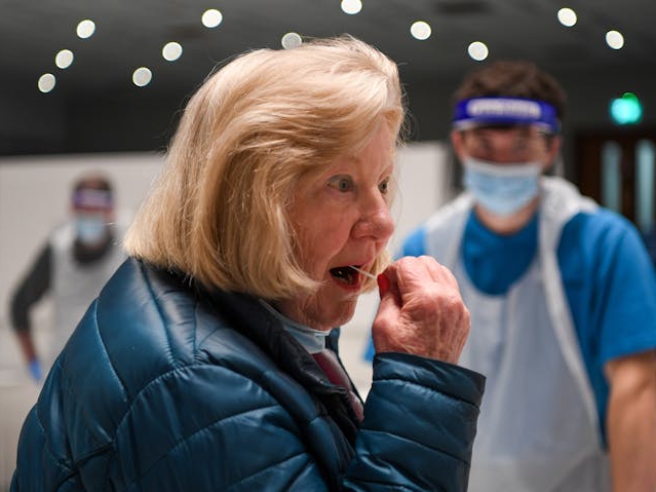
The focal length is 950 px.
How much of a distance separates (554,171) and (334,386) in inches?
51.3

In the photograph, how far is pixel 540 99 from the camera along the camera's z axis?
1.56 meters

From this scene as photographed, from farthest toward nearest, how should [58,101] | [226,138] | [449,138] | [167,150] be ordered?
[449,138] → [58,101] → [167,150] → [226,138]

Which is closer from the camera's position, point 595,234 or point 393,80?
point 393,80

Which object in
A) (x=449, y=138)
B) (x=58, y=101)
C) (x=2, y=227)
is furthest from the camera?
(x=449, y=138)

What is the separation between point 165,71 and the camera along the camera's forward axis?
4.72 ft

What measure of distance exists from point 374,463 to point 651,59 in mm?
1649

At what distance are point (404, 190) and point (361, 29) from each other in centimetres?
57

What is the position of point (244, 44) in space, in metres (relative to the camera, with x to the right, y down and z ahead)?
(-0.12, -0.29, 1.38)

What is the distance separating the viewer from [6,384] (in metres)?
1.69

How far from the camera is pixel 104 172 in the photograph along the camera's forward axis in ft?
5.96

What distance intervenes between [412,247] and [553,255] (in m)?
0.24

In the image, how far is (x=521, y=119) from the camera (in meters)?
1.56

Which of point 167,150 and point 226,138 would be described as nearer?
point 226,138

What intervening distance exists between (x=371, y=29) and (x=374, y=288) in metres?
0.70

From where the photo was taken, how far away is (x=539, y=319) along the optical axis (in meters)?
1.55

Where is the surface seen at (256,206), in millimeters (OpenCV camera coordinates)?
(-55, -30, 724)

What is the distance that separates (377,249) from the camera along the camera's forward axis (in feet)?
2.68

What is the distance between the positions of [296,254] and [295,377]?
11 centimetres

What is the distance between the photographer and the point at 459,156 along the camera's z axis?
174cm

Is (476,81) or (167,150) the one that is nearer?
(167,150)

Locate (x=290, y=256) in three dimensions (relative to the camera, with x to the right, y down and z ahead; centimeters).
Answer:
(-3, 1, 75)

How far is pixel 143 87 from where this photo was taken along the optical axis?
4.79 ft
